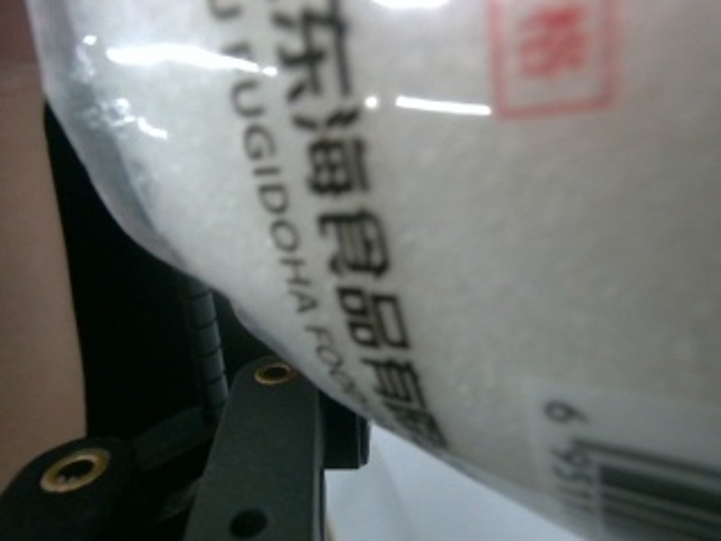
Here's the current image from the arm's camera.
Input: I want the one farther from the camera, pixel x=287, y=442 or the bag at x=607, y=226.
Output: Pixel x=287, y=442.
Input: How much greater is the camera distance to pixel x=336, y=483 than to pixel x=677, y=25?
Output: 26.5 cm.
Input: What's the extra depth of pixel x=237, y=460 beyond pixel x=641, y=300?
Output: 3.3 cm.
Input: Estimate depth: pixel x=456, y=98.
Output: 4.3 cm.
